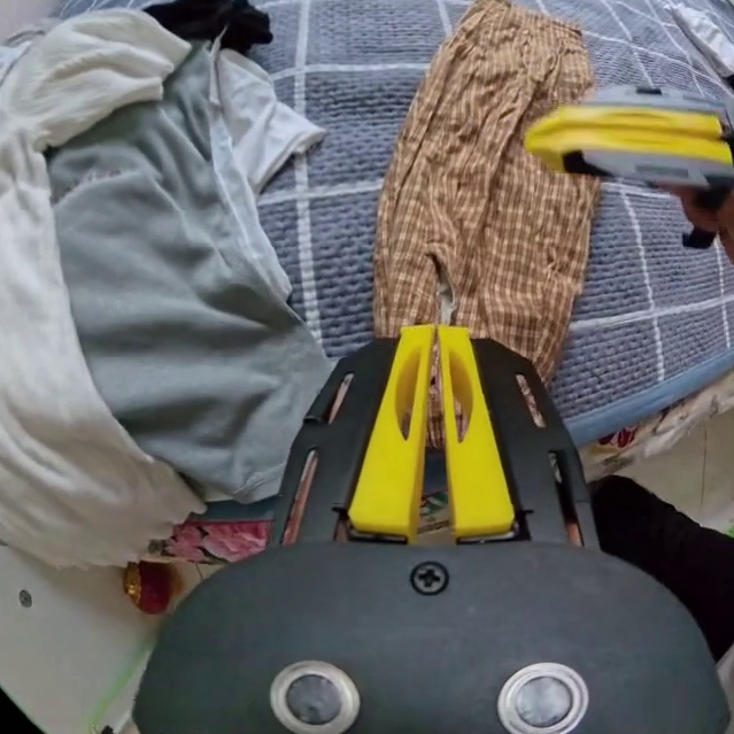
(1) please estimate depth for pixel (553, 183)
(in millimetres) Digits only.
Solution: 243
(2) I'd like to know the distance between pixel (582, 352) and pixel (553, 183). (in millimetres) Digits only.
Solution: 175
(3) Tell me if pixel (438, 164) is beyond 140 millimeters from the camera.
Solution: yes
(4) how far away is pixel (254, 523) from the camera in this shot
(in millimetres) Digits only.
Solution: 295
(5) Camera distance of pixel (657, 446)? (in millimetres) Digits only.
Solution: 303
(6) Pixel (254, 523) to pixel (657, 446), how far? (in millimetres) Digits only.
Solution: 487
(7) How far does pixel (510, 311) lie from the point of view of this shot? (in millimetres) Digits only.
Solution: 250
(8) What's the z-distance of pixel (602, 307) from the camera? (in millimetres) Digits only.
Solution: 273
